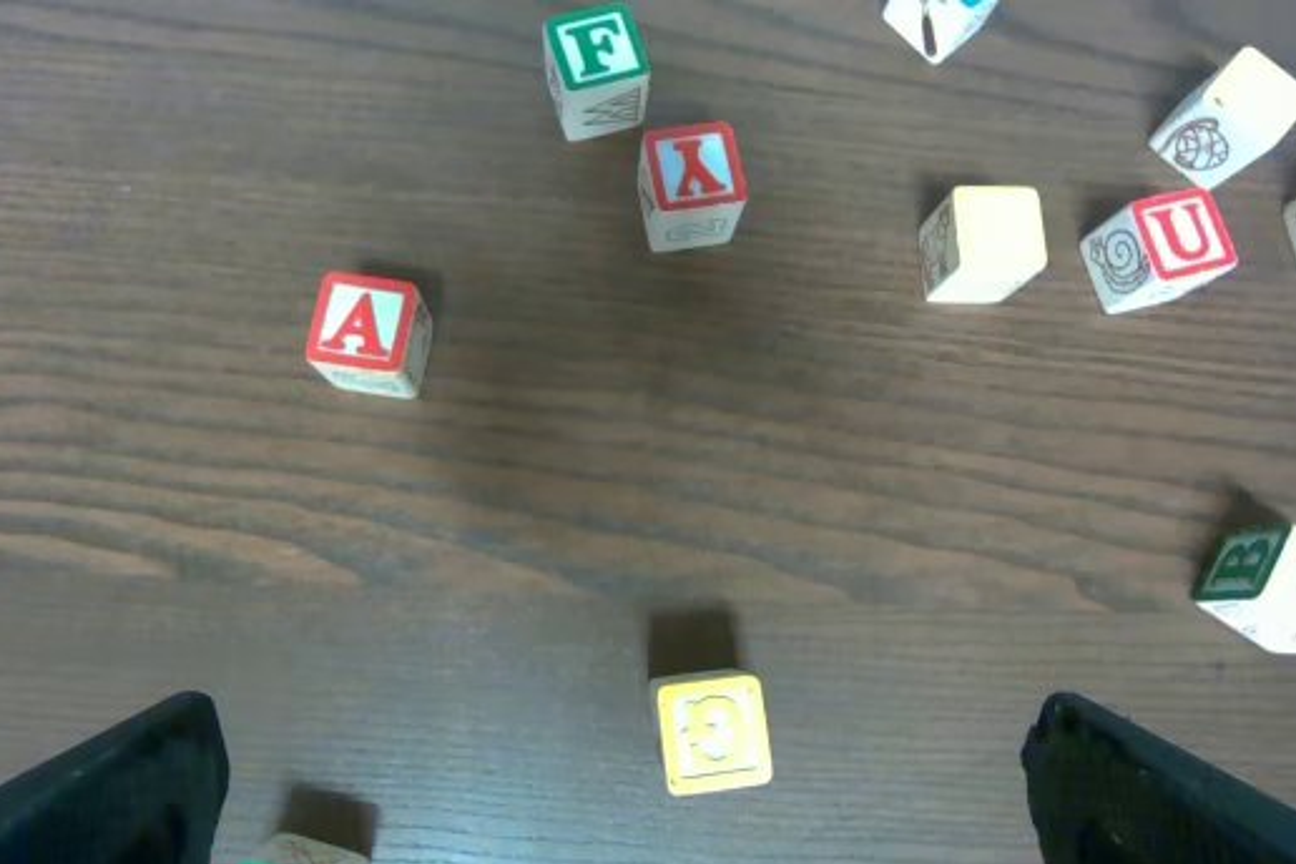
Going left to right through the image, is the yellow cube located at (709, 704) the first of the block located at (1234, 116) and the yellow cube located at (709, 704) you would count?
yes
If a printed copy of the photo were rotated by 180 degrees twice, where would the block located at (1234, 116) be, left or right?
right
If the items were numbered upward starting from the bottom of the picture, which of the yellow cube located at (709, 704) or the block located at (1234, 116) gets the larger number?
the block
